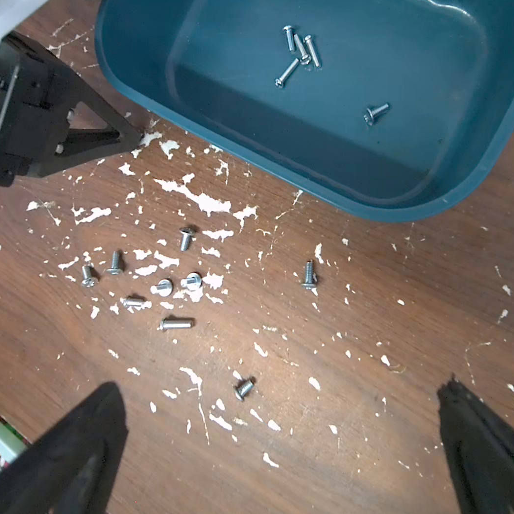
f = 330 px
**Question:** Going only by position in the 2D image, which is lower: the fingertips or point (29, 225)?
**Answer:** the fingertips

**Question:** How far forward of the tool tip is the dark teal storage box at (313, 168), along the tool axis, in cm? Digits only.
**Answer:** 15.8

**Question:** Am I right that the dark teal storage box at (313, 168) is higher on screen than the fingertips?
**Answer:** yes

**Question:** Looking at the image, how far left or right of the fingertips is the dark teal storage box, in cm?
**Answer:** right: 2.4

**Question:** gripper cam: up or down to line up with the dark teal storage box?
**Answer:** up

